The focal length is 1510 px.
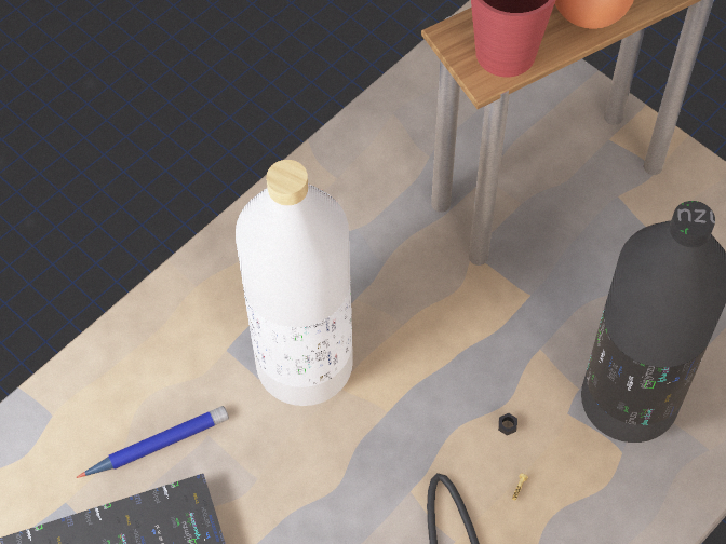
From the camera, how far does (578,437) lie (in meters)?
1.336

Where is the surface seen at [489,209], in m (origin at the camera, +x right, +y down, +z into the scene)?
(0.112, -0.055, 1.335)

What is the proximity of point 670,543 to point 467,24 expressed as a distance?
47.2 centimetres

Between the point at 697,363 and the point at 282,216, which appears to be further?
the point at 697,363

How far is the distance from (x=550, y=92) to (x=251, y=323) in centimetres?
43.9

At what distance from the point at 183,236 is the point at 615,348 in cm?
136.4

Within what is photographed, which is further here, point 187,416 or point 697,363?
point 187,416

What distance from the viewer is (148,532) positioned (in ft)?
4.172

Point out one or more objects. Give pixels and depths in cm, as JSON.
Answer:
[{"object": "bottle", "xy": [297, 286], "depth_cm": 115.7}, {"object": "marker", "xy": [160, 440], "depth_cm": 132.3}]

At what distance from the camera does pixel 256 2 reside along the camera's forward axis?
2.711 metres

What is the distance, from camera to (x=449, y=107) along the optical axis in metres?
1.298

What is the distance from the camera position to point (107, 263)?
245.2 centimetres

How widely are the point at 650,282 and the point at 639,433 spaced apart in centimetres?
23.6

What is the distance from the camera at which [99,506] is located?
1.283 m

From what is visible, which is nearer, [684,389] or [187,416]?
[684,389]

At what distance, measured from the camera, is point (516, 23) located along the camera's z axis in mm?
1114

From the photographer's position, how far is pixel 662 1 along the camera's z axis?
1.223 m

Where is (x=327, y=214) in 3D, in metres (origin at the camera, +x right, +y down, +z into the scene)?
(-0.027, -0.044, 1.144)
